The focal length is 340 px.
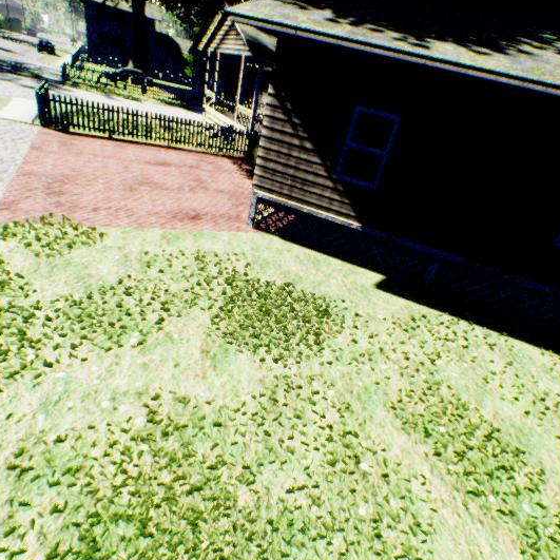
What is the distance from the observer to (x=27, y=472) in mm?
3093

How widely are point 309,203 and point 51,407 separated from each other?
700 cm

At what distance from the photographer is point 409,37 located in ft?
21.6

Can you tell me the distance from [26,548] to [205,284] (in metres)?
4.59

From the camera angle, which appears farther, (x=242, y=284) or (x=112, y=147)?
(x=112, y=147)

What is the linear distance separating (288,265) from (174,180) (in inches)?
246

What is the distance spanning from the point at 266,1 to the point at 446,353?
817 cm

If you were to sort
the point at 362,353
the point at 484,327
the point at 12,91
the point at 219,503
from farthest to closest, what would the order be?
the point at 12,91
the point at 484,327
the point at 362,353
the point at 219,503

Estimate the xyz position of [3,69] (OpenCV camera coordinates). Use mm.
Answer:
(-21273, -16149, 27197)

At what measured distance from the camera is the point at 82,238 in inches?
276

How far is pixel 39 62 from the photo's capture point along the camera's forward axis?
37.8 m

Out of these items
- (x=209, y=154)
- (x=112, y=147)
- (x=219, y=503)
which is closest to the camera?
(x=219, y=503)

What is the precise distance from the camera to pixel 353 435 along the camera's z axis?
166 inches

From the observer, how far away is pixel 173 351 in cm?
488

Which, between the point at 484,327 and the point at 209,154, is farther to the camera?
the point at 209,154

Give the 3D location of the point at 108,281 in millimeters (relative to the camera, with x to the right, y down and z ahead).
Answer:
(-3052, 35, 6030)

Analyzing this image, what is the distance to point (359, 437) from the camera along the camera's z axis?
4.25 m

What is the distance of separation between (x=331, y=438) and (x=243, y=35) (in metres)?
19.8

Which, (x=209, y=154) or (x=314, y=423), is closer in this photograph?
(x=314, y=423)

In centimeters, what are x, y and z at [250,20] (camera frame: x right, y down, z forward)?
(-55, -485, 664)

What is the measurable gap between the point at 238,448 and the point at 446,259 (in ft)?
22.4

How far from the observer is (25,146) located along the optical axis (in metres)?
11.7

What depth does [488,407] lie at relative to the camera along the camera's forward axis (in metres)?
5.28
